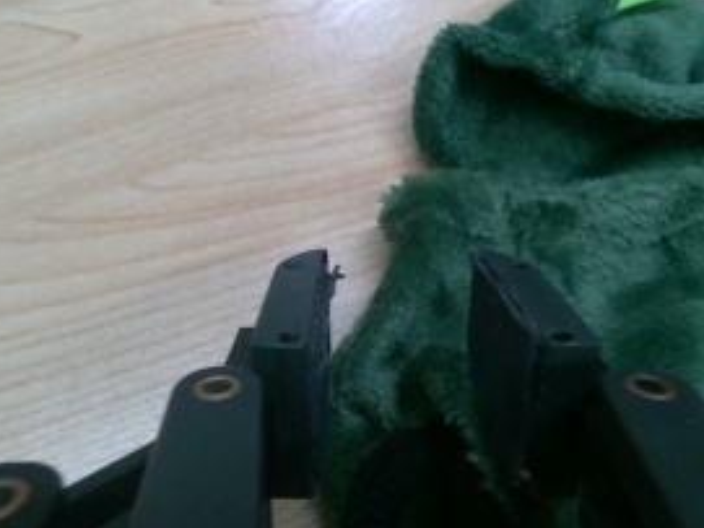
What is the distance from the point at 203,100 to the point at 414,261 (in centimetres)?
8.0

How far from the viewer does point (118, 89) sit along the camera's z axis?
0.142m

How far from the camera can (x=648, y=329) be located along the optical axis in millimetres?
94

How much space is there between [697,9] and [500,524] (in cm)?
13.7

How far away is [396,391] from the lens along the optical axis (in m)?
0.089

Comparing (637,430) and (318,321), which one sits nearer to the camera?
(637,430)

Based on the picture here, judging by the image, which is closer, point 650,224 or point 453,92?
point 650,224

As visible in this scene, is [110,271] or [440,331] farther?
[110,271]

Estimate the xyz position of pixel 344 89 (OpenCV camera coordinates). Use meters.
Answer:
(-0.002, -0.046, 0.151)

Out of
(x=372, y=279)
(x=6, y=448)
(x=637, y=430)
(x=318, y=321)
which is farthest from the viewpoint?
(x=372, y=279)

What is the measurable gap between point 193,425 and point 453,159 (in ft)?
0.314

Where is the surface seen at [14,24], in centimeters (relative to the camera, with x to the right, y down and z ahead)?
(-9.0, -6.3, 14.7)

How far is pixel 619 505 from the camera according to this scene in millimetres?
62

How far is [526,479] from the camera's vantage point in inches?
3.01

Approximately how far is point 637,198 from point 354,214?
0.197 ft

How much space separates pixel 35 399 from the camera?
0.356 ft

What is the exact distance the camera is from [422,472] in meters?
0.083

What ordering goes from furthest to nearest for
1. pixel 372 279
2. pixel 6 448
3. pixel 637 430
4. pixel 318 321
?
pixel 372 279
pixel 6 448
pixel 318 321
pixel 637 430

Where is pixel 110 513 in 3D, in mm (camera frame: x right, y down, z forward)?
(-27, 28, 63)

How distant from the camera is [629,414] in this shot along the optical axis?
64 mm

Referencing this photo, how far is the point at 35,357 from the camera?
4.40 inches

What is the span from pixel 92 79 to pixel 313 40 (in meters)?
0.059

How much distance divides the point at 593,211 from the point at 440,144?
48 millimetres
